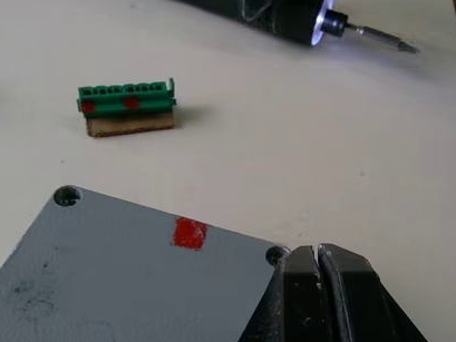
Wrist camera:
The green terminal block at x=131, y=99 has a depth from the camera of 21.9 centimeters.
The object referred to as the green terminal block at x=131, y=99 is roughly 4.6 centimeters long.
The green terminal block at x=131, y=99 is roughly 1.6 centimeters across.
